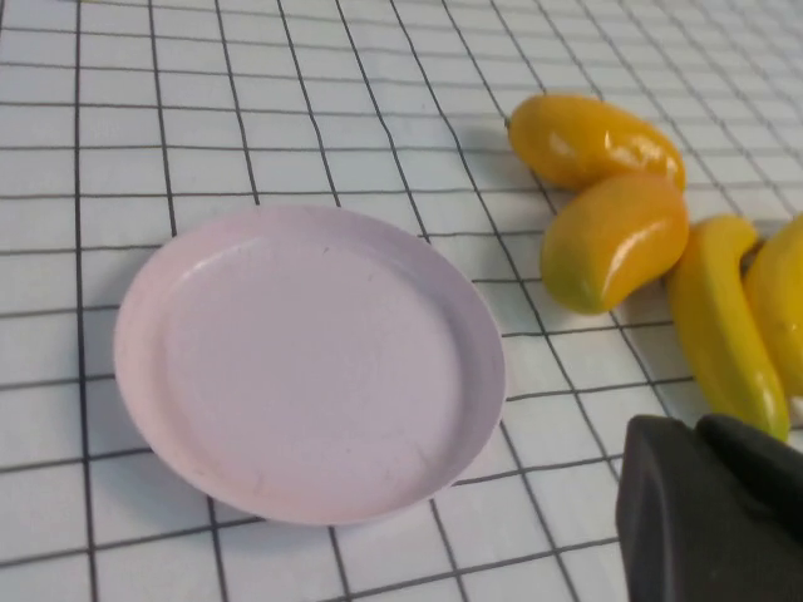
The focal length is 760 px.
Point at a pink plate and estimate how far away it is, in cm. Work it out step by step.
Pixel: (306, 363)
Opposite edges: (114, 366), (503, 366)
Apparent size = 503 - 114 = 389 px
Actual size: about 18.5 cm
Depth = focal length * actual size / apparent size = 760 * 18.5 / 389 = 36.1 cm
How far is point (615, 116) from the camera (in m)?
0.490
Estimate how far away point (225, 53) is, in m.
0.539
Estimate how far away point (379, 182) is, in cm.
48.4
